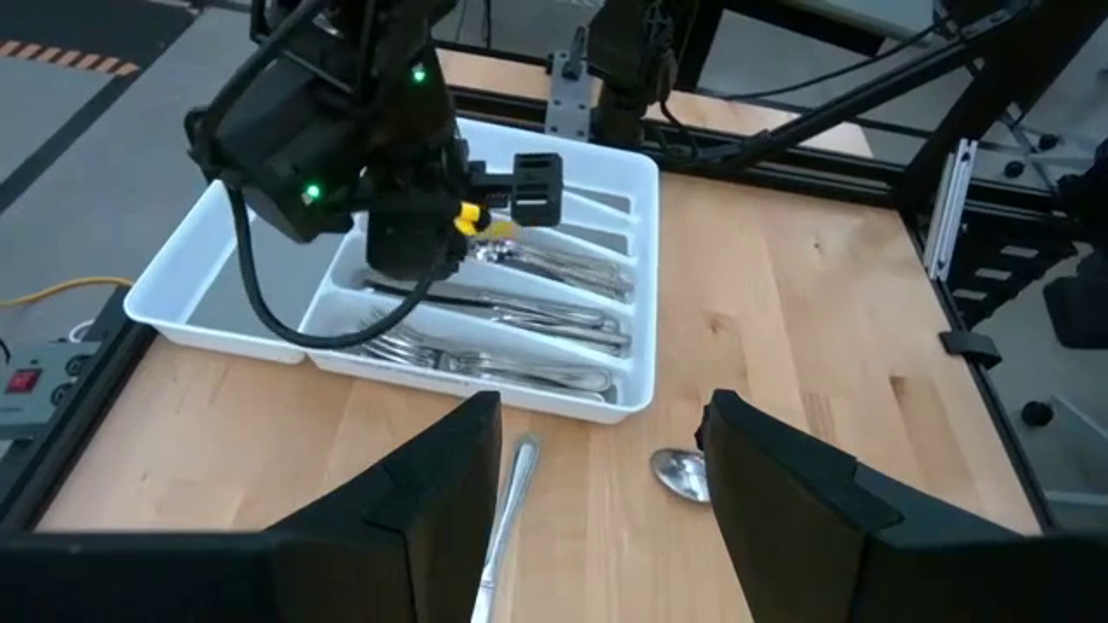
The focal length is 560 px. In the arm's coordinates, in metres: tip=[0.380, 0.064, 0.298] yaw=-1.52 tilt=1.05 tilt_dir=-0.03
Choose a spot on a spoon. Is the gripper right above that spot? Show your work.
Spoon: at (676, 464)
Going straight down, the gripper lands: below the image
Gap right in the image ≈ 0.117 m
Gap up in the image ≈ 0.131 m
Image right, in the arm's axes = (cos(yaw), sin(yaw)) = (cos(-1.52), sin(-1.52)) = (0.051, -0.999)
Image up, in the arm's axes = (-sin(yaw), cos(yaw)) = (0.999, 0.051)
Move = gap right × image right + gap up × image up = 0.117 × (0.051, -0.999) + 0.131 × (0.999, 0.051) = (0.137, -0.110) m
Target = tip + move = (0.380, 0.064) + (0.137, -0.110) = (0.517, -0.046) m
Length of the move = √(0.137² + (-0.110)²) = 0.176 m
Lined up (within 0.02 m)? 0.176 ≥ 0.02, so no
